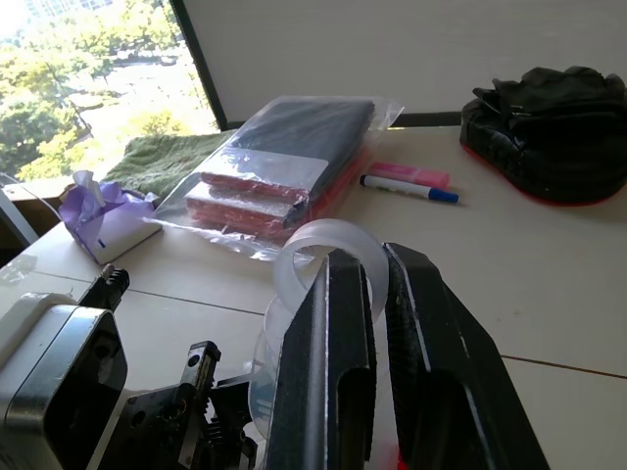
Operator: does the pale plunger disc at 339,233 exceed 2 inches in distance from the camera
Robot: Yes
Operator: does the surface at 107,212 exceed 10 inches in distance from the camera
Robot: Yes
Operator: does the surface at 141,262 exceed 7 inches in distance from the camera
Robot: Yes
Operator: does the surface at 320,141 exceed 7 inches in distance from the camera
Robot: Yes
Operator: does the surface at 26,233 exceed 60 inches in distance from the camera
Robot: No
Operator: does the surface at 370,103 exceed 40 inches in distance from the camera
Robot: No
